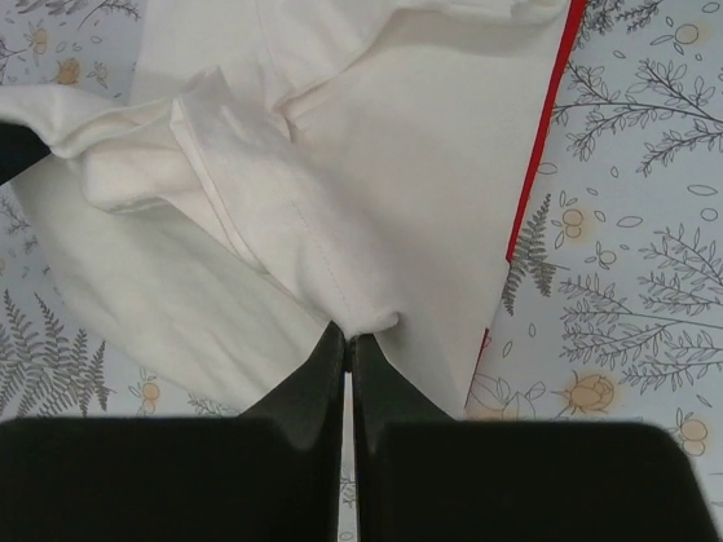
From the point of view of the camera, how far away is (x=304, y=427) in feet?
0.24

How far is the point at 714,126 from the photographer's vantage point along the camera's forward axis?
0.22 meters

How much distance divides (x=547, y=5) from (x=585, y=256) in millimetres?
120

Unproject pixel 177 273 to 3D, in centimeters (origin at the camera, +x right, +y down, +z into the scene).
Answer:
(-8.2, 0.1, 22.5)

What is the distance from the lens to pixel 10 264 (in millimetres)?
357

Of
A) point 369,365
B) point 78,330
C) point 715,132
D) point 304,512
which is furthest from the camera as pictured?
point 78,330

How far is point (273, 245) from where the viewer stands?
6.17 inches

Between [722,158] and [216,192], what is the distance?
0.21m

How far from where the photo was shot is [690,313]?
0.23m

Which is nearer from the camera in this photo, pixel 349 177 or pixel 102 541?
pixel 102 541

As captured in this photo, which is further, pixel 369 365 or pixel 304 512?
pixel 369 365

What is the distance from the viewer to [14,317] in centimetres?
35.7

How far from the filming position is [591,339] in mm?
241

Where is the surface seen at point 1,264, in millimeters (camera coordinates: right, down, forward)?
(-261, -5, 360)

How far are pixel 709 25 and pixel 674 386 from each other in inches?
6.35

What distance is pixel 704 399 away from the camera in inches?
8.95

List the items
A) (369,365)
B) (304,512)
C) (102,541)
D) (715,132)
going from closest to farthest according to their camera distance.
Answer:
(102,541)
(304,512)
(369,365)
(715,132)

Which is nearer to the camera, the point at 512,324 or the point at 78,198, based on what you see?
the point at 78,198

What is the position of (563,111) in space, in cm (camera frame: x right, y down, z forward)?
(9.6, -7.6, 24.2)

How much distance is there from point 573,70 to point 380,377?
0.679ft

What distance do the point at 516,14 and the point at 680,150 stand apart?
0.10 meters

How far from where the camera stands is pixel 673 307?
9.07 inches

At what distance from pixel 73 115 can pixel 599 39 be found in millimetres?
236
